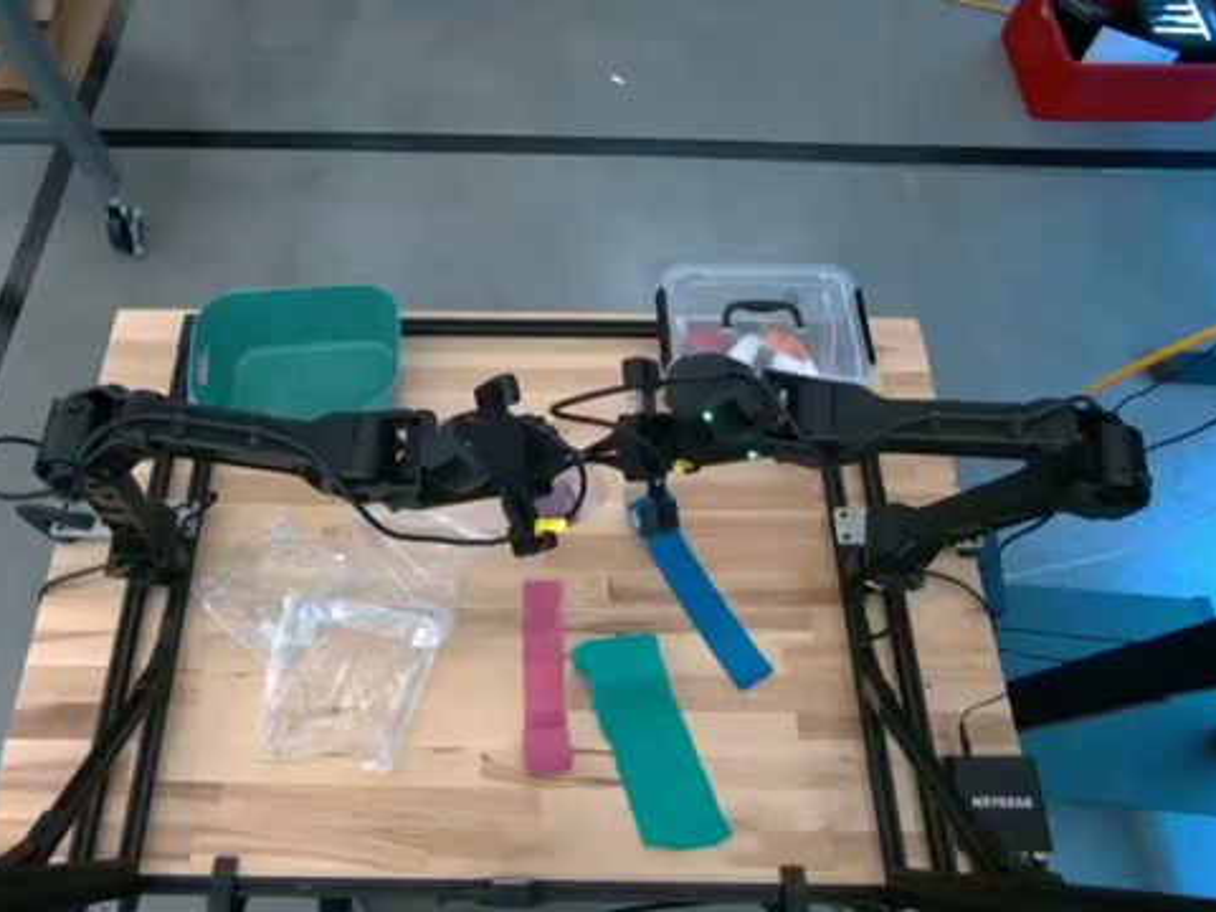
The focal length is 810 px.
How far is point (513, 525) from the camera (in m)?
0.81
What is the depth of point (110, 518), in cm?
83.3
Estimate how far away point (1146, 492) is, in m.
0.68
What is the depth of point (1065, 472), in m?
0.68
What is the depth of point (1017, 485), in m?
0.78
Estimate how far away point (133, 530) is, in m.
0.87
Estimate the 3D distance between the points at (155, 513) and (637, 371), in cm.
55.8
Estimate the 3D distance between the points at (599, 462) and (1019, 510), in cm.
40.8
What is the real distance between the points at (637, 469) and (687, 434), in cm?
6.8
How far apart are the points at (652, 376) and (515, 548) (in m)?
0.23
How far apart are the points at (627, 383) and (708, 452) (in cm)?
10.9
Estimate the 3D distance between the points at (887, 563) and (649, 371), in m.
0.37
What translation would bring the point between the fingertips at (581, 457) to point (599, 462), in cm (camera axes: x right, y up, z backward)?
1.7, -0.5, 2.5
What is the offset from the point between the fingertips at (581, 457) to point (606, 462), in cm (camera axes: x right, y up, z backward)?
2.4, -0.5, 3.2
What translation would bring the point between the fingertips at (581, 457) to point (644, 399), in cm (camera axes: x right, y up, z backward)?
6.1, 6.0, 4.9
